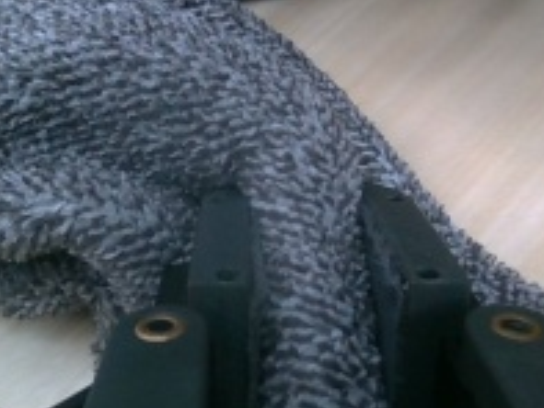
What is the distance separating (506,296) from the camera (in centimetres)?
9.5

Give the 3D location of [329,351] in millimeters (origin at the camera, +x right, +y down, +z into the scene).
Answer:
(7, 19, 79)

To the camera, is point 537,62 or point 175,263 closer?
point 175,263

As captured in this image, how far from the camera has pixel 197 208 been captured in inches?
3.62

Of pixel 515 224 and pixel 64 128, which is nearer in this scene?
pixel 64 128

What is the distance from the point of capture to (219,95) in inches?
3.61

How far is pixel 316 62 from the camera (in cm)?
15.7

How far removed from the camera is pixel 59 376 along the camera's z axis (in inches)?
4.64

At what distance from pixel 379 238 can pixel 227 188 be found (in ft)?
0.078

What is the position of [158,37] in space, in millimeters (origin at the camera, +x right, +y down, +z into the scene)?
(-18, -26, 92)

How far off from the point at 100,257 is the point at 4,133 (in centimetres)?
2.3

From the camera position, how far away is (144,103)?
0.292ft

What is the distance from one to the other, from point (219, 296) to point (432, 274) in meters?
0.027

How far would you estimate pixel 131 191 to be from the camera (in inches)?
3.48

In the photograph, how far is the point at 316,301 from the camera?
0.271ft

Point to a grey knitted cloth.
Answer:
[70, 125]

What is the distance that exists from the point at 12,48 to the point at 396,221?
0.061 meters
